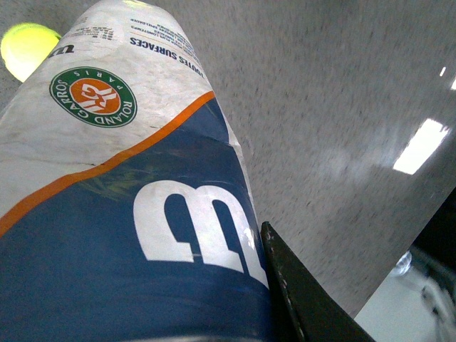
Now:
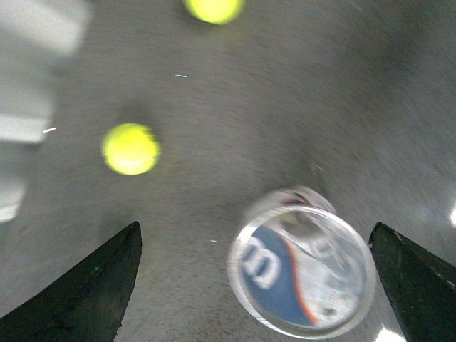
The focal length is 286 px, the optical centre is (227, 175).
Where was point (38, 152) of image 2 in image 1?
out of view
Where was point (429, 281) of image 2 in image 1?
on the gripper
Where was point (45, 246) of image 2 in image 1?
out of view
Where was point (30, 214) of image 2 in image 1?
out of view
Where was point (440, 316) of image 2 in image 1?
on the gripper
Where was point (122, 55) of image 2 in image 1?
out of view
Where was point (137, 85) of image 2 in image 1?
out of view
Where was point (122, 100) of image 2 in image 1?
out of view
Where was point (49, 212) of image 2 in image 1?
out of view
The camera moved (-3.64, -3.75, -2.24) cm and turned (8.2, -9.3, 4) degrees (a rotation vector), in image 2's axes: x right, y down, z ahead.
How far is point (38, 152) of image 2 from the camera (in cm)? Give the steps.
Match in image 1: out of view, so can't triangulate
Estimated depth: about 45.3 cm
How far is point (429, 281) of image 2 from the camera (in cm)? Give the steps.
Match in image 1: it moves with the camera, so can't triangulate
Estimated depth: about 7.5 cm
